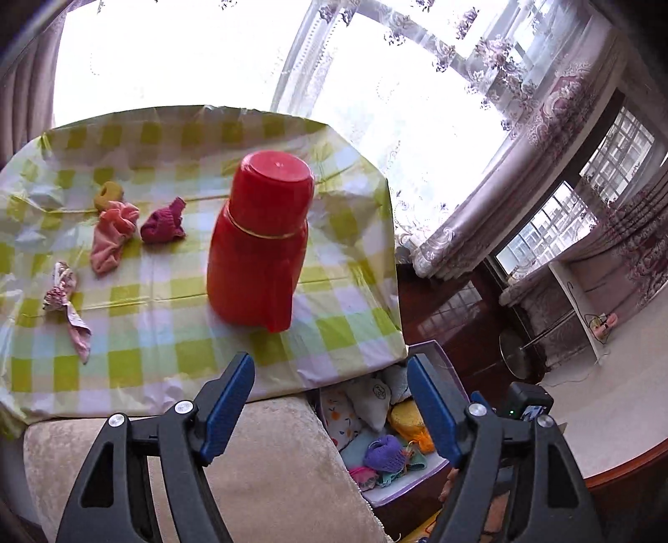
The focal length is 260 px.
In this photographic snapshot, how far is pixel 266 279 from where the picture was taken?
0.944 feet

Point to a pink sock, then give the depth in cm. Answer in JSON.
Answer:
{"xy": [113, 236], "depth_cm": 32.6}

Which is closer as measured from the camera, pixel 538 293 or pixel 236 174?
pixel 236 174

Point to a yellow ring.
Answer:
(107, 194)

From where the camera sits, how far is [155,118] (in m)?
0.41

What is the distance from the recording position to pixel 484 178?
3.311ft

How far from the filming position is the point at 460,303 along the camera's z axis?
5.537 ft

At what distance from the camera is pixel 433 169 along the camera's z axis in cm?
100.2

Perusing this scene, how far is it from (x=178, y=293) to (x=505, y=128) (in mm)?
1421

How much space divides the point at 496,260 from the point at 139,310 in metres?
2.49

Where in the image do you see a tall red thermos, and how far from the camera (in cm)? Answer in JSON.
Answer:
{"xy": [261, 242], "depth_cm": 26.4}

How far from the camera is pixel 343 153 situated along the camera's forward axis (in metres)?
0.55

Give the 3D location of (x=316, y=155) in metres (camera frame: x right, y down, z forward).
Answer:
(-0.031, -0.336, 0.588)

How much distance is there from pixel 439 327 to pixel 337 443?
1240mm

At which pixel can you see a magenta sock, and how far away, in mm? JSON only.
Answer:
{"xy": [165, 224], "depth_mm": 370}

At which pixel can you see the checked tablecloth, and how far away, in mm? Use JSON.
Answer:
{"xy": [209, 334], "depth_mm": 342}

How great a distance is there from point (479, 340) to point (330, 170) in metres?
1.55

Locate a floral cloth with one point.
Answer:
[67,305]

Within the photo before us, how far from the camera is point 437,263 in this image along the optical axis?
1.39 m

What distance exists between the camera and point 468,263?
4.914 feet

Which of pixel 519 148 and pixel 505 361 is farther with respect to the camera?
pixel 505 361

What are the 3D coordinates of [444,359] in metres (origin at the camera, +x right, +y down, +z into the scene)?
(0.260, 0.160, 0.522)

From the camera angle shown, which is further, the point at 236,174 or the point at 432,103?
the point at 432,103
